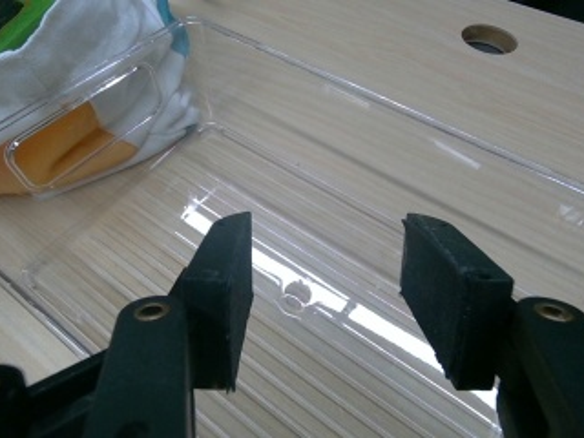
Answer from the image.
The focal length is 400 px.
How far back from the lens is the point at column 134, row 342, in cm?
Roughly 6.1 centimetres.
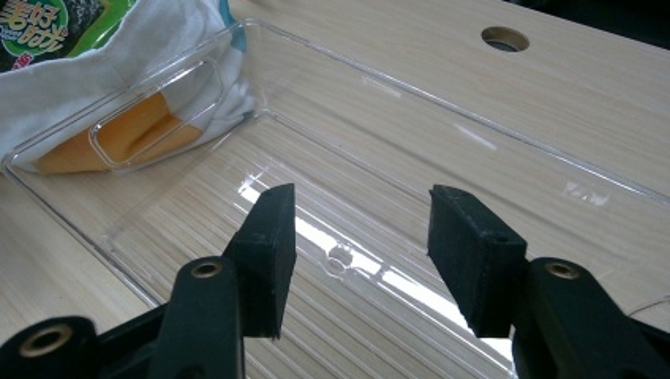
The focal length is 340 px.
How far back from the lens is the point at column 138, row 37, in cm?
Roughly 17.5 centimetres.
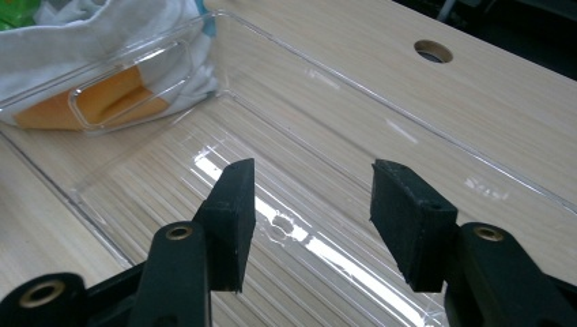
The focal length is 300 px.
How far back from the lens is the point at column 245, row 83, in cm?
Roughly 28.9 centimetres.
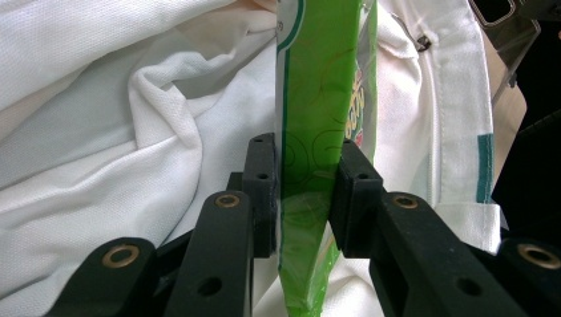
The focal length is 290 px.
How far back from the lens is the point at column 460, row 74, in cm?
Roughly 17.4 centimetres.
